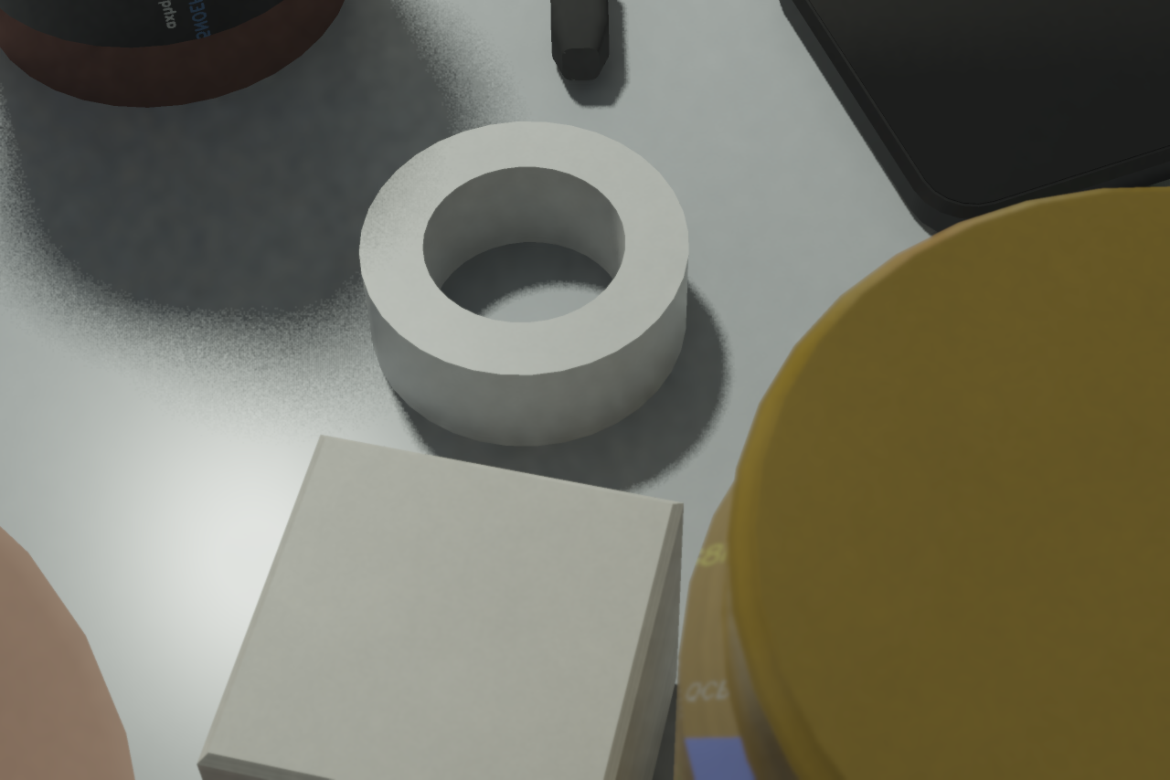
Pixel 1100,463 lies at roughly 15.8 cm from the camera.
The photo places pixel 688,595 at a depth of 17.5 cm.
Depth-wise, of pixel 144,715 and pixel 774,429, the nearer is pixel 774,429.
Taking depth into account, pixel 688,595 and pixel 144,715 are 15.5 cm apart.
